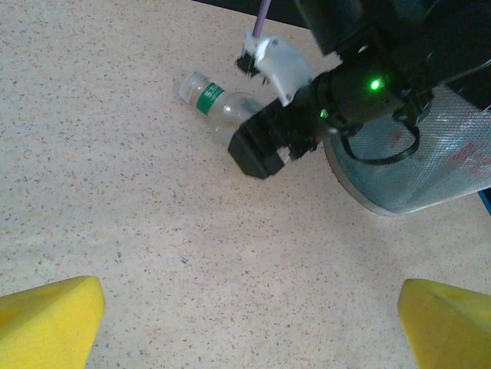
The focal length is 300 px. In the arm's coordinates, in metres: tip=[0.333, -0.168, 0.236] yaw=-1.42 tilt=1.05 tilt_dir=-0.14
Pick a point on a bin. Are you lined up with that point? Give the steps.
Bin: pixel (414, 169)
Going straight down, the gripper lands at: (140, 328)
Gap right in the image ~ 0.289 m
Gap up in the image ~ 0.188 m
Image right, in the arm's axes = (cos(yaw), sin(yaw)) = (cos(-1.42), sin(-1.42)) = (0.150, -0.989)
Image up, in the arm's axes = (-sin(yaw), cos(yaw)) = (0.989, 0.150)
Move = gap right * image right + gap up * image up = 0.289 * (0.150, -0.989) + 0.188 * (0.989, 0.150) = (0.229, -0.258) m
Goal = tip + move = (0.333, -0.168) + (0.229, -0.258) = (0.562, -0.426) m
Distance to move = sqrt(0.229**2 + (-0.258)**2) = 0.345 m
Lined up (within 0.02 m)? 0.345 >= 0.02, so no
